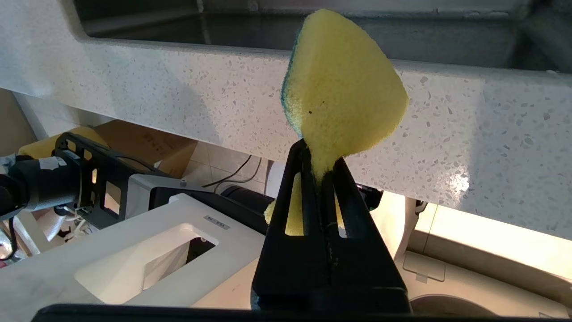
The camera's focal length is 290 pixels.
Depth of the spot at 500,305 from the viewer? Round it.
101 cm
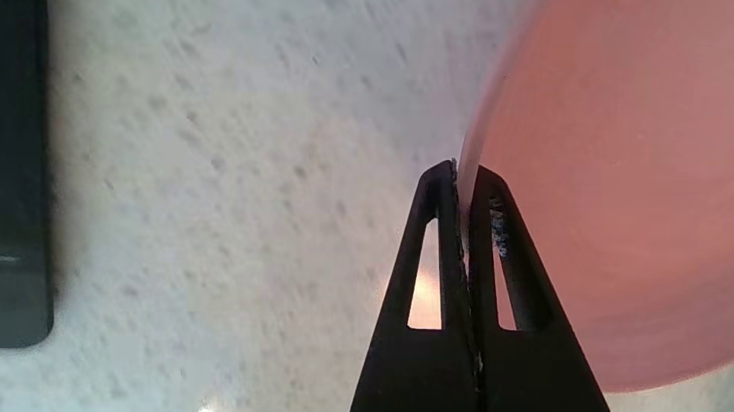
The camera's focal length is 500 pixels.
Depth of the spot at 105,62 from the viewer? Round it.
11 cm
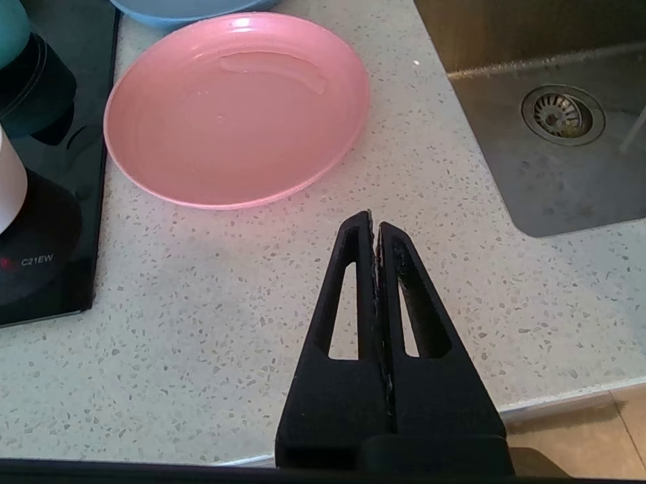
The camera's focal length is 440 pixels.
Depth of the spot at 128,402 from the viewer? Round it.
26 cm
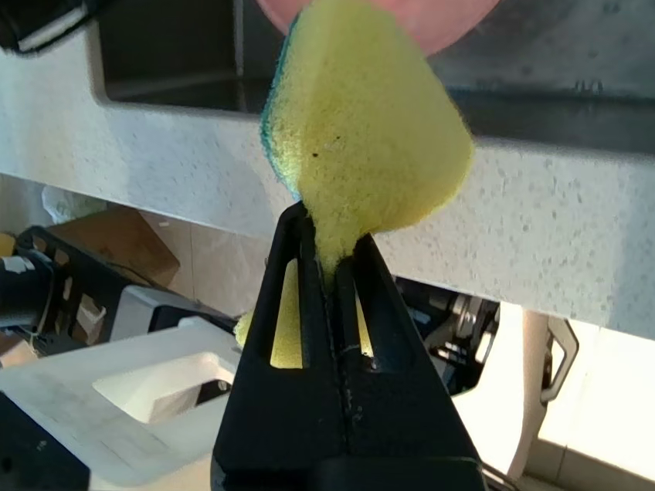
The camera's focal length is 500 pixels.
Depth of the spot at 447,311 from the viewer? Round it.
108 cm
